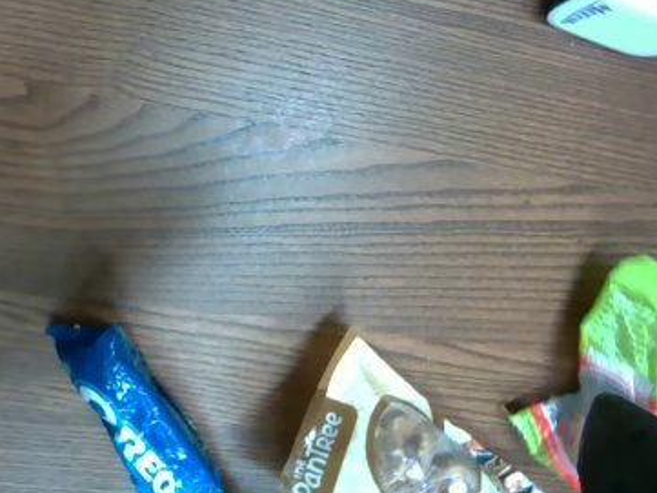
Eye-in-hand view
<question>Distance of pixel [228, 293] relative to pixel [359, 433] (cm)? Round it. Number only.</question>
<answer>12</answer>
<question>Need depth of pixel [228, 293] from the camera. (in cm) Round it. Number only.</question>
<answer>37</answer>
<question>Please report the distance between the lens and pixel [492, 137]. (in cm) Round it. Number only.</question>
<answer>40</answer>
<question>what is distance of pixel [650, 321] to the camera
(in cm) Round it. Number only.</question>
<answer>43</answer>
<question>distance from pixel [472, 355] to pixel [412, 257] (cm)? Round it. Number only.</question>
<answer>8</answer>
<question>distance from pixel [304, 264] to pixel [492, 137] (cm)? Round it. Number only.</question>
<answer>15</answer>
